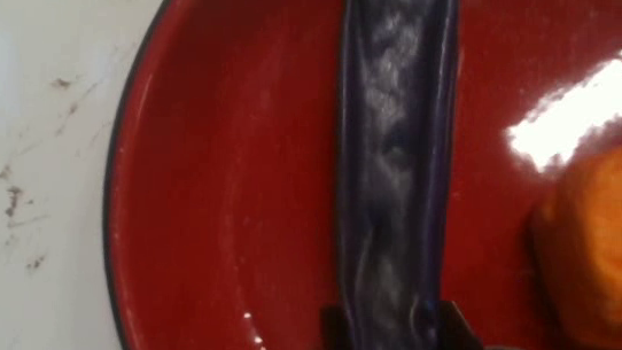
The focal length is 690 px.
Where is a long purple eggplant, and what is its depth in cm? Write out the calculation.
Location: (398, 46)
Edge pixels: (337, 198), (445, 202)
Size in pixels = √((445 − 337)² + (202 − 198)²) = 108 px
Real size ≈ 3.2 cm
Distance from the camera = focal length × real size ÷ size in pixels = 690 × 3.2 ÷ 108 = 20.4 cm
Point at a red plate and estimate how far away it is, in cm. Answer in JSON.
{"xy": [220, 201], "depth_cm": 23.7}
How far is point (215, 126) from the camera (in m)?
0.24
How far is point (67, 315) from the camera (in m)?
0.25
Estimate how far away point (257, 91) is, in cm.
24.0
